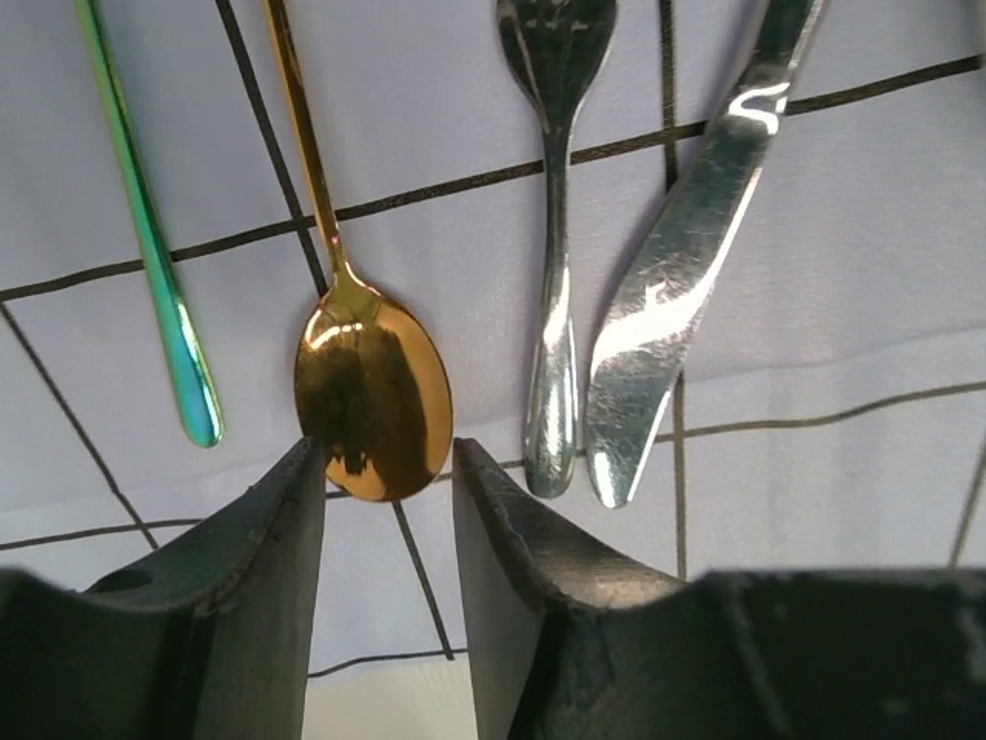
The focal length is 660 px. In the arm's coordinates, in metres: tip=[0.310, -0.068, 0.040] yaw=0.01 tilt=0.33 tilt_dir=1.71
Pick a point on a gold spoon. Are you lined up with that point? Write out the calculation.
Gold spoon: at (370, 370)
Spot straight below the gripper: (392, 395)
Offset right in the image ≈ -0.005 m
Offset up in the image ≈ 0.007 m
Image right, in the arm's axes = (cos(yaw), sin(yaw)) = (cos(0.01), sin(0.01)) = (1.000, 0.010)
Image up, in the arm's axes = (-sin(yaw), cos(yaw)) = (-0.010, 1.000)
Move = offset right × image right + offset up × image up = -0.005 × (1.000, 0.010) + 0.007 × (-0.010, 1.000) = (-0.005, 0.007) m
Goal = tip + move = (0.310, -0.068) + (-0.005, 0.007) = (0.305, -0.061) m
Distance to move = √((-0.005)² + 0.007²) = 0.009 m
Lined up (within 0.02 m)? 0.009 < 0.02, so yes
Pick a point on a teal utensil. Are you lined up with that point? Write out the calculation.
Teal utensil: at (193, 389)
Spot straight below the gripper: (392, 395)
Offset right in the image ≈ -0.053 m
Offset up in the image ≈ -0.002 m
Image right, in the arm's axes = (cos(yaw), sin(yaw)) = (cos(0.01), sin(0.01)) = (1.000, 0.010)
Image up, in the arm's axes = (-sin(yaw), cos(yaw)) = (-0.010, 1.000)
Move = offset right × image right + offset up × image up = -0.053 × (1.000, 0.010) + (-0.002) × (-0.010, 1.000) = (-0.053, -0.003) m
Goal = tip + move = (0.310, -0.068) + (-0.053, -0.003) = (0.257, -0.071) m
Distance to move = √((-0.053)² + (-0.003)²) = 0.053 m
Lined up (within 0.02 m)? 0.053 ≥ 0.02, so no
